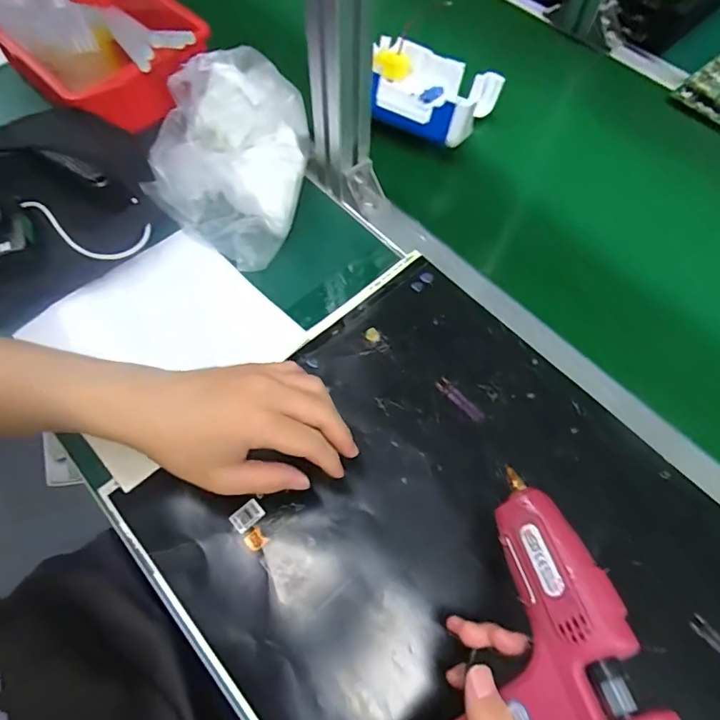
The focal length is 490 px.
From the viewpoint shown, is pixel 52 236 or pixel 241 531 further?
pixel 52 236

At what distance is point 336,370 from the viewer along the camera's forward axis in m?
0.43

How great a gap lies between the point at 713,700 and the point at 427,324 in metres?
0.34

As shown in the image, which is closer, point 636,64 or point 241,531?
point 241,531

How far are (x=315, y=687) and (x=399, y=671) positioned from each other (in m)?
0.06

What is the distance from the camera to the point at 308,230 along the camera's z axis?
484 mm

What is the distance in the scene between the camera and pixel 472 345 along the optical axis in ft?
1.46

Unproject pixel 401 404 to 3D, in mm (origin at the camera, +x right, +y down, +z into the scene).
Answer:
(36, 39, 424)

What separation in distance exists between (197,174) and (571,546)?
1.448 ft

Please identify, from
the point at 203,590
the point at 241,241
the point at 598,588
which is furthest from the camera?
the point at 241,241

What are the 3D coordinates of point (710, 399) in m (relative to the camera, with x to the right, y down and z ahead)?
(0.346, 0.039, 0.481)

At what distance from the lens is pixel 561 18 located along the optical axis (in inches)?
25.69

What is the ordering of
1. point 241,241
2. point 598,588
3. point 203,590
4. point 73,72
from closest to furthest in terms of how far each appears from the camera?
point 598,588 < point 203,590 < point 241,241 < point 73,72

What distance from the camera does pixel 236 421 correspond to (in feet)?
0.93

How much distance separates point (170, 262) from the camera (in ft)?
1.57

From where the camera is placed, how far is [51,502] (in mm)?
766

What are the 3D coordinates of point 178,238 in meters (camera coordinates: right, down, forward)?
(-0.186, -0.124, 0.497)

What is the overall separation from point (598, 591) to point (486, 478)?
0.443 feet

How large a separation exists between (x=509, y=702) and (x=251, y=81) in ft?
1.81

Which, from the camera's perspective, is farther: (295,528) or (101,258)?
(101,258)

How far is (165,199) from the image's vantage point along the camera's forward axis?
0.48 m

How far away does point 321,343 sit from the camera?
0.45 metres

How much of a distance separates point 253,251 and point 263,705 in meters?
0.37
